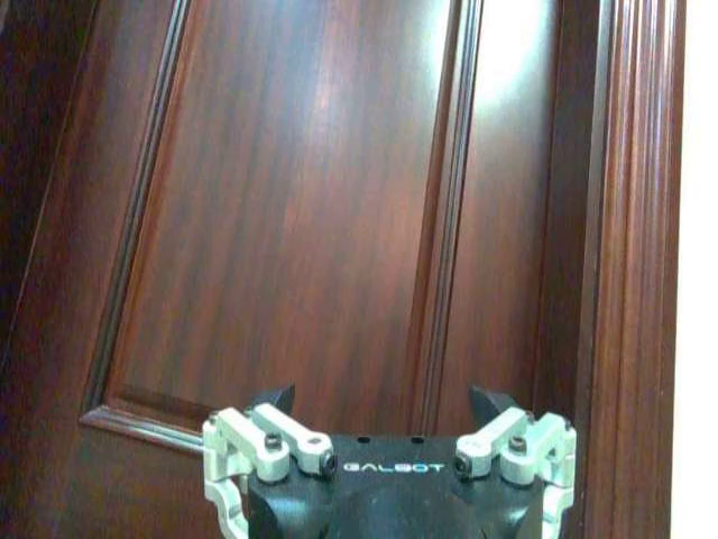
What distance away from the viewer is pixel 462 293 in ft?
1.38

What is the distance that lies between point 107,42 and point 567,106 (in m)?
0.58

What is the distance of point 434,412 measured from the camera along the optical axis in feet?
1.34

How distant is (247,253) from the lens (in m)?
0.45

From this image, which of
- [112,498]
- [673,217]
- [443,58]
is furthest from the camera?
[443,58]

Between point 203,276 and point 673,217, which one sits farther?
point 203,276

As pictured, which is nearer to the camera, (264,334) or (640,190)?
(640,190)

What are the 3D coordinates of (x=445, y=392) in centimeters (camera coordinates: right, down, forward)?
(9.6, 10.1, 41.1)

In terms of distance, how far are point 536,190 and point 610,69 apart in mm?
116

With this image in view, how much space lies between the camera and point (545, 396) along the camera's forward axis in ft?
1.28

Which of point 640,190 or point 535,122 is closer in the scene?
point 640,190

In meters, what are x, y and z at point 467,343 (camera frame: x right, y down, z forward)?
(0.122, 0.060, 0.416)

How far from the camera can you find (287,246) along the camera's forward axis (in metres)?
0.45

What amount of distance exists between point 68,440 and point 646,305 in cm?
60.2

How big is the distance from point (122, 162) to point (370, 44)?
0.33 m

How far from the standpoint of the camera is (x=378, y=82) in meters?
0.47

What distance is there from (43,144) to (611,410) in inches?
24.47

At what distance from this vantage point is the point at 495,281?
16.47 inches

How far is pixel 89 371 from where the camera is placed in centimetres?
40.8

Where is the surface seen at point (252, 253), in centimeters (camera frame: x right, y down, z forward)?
(-13.3, -1.8, 44.9)

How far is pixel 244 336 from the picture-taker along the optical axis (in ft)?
1.43

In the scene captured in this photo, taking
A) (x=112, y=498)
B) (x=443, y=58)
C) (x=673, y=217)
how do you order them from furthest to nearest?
(x=443, y=58) > (x=112, y=498) > (x=673, y=217)

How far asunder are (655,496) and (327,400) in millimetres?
304
